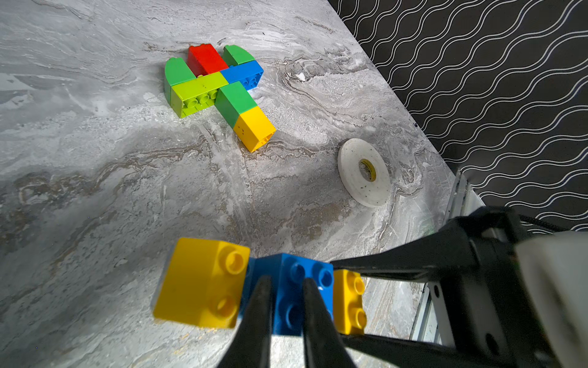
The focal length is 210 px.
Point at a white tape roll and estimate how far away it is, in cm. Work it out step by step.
Position in the image: (364, 171)
Opposite edges: (352, 138), (374, 207)
Span in the image = √((374 − 352)² + (207 − 138)²) = 72 px
True span ≈ 12.0 cm
Distance = focal length × true span / span in the image = 210 × 12.0 / 72 = 35.0 cm
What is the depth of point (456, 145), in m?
0.568
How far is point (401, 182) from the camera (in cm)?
42.2
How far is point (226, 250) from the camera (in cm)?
9.5
